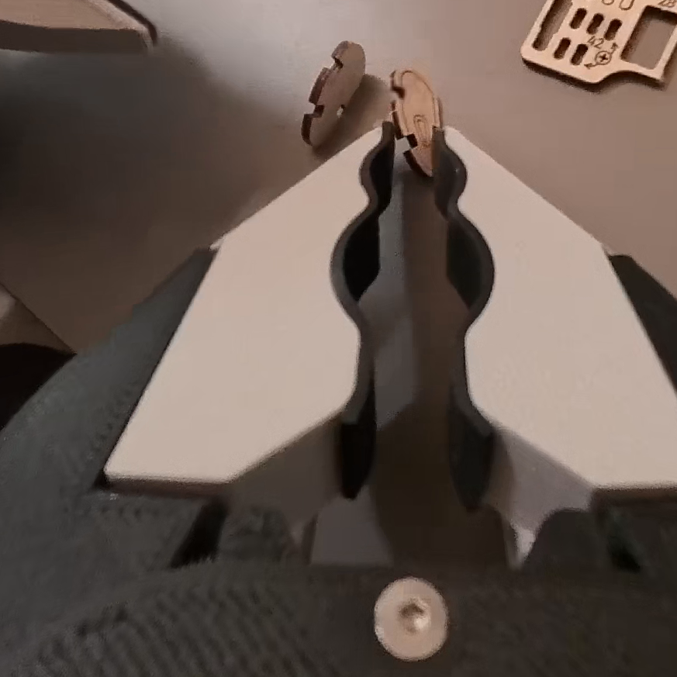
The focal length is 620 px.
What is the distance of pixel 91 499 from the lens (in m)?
0.07

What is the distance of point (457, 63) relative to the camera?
151 millimetres

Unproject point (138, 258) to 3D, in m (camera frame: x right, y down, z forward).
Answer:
(-0.055, -0.025, 0.183)

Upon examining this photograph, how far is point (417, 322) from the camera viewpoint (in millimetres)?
150

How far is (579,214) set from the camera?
136mm

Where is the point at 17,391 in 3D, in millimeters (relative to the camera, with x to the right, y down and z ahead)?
(-86, 10, 192)

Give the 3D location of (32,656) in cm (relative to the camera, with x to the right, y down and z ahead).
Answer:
(-2.2, 2.3, 5.8)

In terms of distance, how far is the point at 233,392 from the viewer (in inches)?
3.09

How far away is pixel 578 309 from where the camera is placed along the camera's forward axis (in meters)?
0.08

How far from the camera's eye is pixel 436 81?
153 millimetres

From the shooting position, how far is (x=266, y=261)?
0.309 feet

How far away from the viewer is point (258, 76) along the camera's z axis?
174 mm
